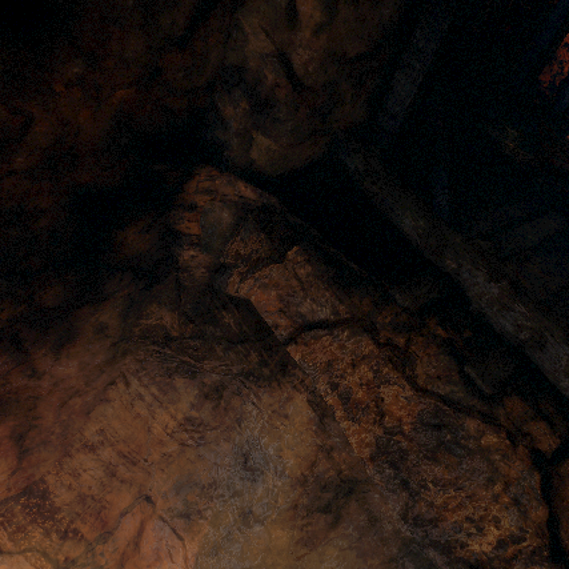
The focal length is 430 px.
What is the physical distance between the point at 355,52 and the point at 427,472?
309 centimetres

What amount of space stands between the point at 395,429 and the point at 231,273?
211 cm

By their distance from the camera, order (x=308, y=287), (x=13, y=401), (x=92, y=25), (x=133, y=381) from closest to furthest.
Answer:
(x=92, y=25)
(x=308, y=287)
(x=13, y=401)
(x=133, y=381)

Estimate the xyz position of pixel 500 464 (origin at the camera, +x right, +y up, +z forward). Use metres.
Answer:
(1.36, -1.11, 2.76)

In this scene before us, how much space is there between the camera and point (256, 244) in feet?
13.1

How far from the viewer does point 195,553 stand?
257 inches

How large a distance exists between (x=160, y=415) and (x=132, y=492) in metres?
1.77

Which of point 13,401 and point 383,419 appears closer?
point 383,419

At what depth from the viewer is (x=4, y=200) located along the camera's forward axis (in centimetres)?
300

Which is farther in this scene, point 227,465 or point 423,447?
point 227,465

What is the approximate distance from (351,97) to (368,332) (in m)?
1.90

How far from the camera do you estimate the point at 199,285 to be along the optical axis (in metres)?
4.81

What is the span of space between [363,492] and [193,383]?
2.55m

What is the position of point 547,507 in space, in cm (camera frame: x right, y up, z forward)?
(157, -131, 264)

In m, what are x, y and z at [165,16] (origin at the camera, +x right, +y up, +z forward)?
(-0.79, 1.79, 2.69)

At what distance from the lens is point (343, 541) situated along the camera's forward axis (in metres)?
5.47

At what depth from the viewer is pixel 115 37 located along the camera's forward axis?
2.60m

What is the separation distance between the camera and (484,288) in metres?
2.94

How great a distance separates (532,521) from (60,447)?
608cm

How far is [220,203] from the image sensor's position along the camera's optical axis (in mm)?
4136

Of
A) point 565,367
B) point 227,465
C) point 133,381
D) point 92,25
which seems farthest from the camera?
point 227,465

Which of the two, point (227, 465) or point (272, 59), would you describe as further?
point (227, 465)

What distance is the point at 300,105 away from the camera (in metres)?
3.21
